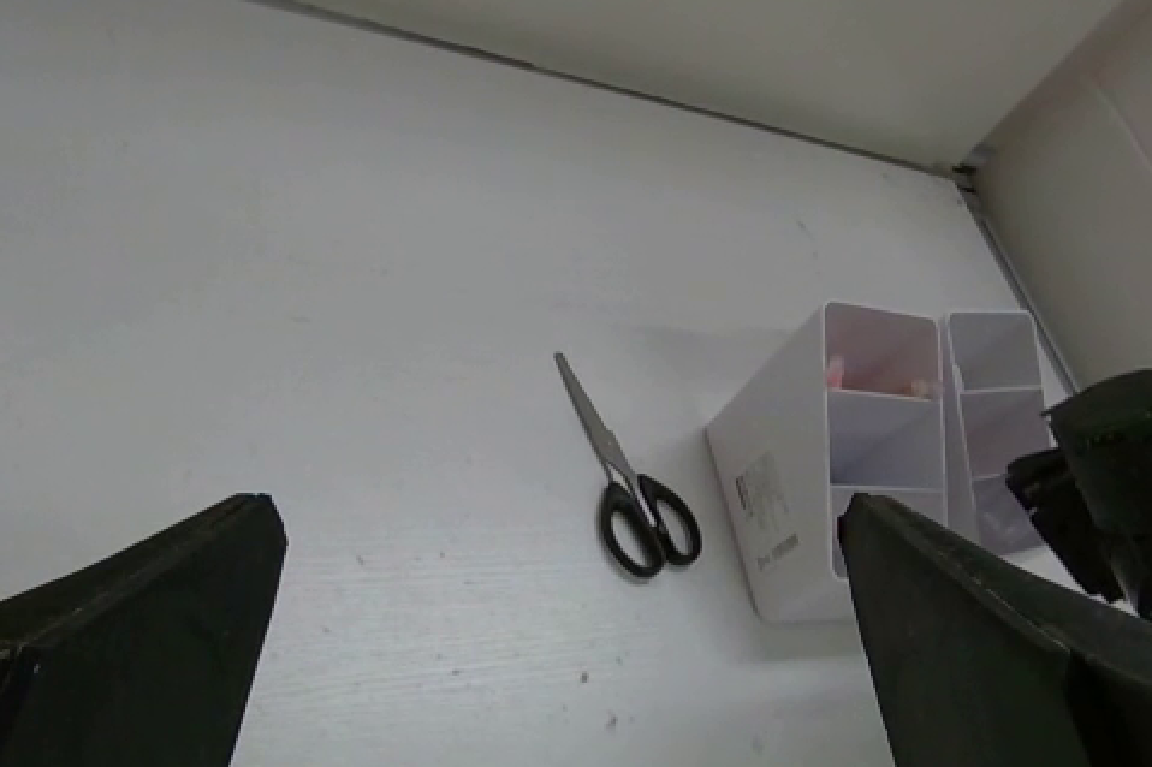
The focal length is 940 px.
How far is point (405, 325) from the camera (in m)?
0.56
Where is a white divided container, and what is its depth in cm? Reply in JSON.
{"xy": [797, 446], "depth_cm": 54.5}
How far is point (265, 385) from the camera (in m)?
0.50
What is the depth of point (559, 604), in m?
0.51
